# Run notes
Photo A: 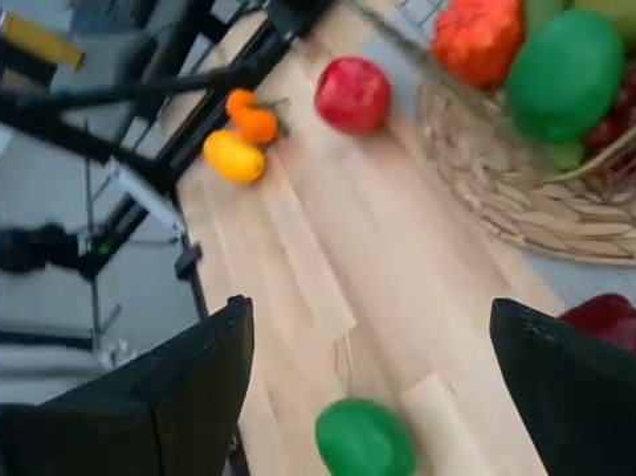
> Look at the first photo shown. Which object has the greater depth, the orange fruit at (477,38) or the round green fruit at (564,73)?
The orange fruit is the farther one.
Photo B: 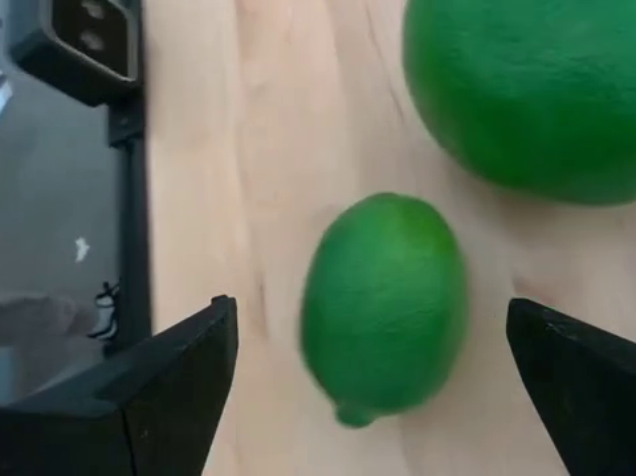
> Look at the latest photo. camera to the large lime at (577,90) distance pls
It's about 8.6 cm away.
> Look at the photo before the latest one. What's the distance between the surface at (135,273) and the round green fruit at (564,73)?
About 255.5 cm apart.
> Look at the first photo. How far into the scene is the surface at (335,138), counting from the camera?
Somewhere near 51.5 cm.
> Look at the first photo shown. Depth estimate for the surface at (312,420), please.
Somewhere near 42.6 cm.
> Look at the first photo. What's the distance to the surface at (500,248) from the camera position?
About 34.9 cm.
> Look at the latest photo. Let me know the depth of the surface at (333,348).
About 11.0 cm.
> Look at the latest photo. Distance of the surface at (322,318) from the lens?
11.3 cm.
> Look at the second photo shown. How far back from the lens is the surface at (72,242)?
It's about 143.0 cm away.
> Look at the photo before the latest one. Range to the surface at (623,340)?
I'd say 23.4 cm.
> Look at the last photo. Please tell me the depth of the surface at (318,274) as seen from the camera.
It's about 11.8 cm away.
